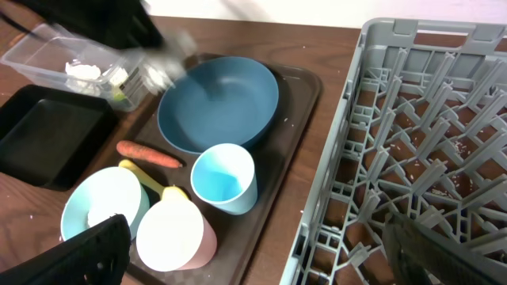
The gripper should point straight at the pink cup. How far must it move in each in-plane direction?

8.0 centimetres left / 13.5 centimetres down.

